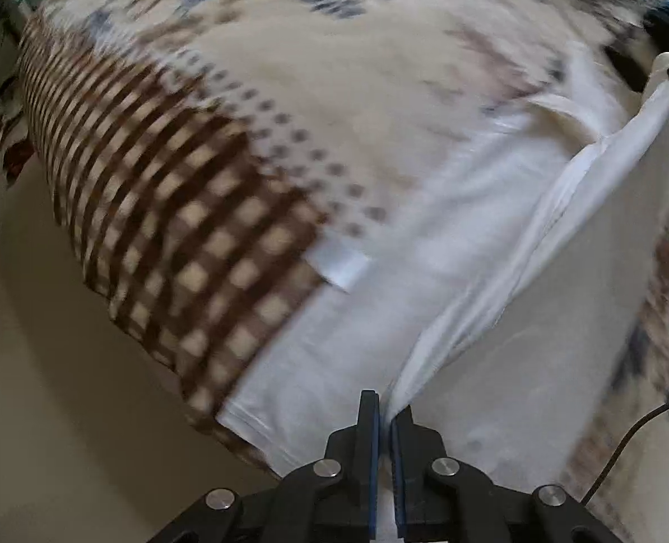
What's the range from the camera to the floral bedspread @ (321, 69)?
10.4 inches
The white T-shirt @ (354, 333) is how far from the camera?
8.7 inches
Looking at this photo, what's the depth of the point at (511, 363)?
9.4 inches
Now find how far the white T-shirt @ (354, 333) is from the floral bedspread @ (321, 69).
8.8 inches
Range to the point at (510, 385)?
9.2 inches
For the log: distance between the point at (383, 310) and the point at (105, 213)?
8.9 inches
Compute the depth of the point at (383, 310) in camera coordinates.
8.9 inches
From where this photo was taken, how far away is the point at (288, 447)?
8.1 inches
